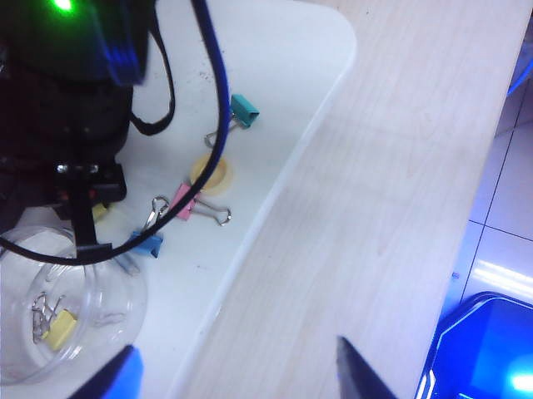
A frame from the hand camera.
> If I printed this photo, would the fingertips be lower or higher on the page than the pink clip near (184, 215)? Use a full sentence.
The fingertips are lower in the photo.
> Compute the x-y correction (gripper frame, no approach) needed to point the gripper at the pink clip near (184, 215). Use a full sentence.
The gripper should go 6.5 cm to the left and 7.9 cm down.
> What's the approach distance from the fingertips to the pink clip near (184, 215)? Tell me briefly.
19.5 cm more.
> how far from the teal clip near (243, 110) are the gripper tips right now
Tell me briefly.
Looks like 25.0 cm.
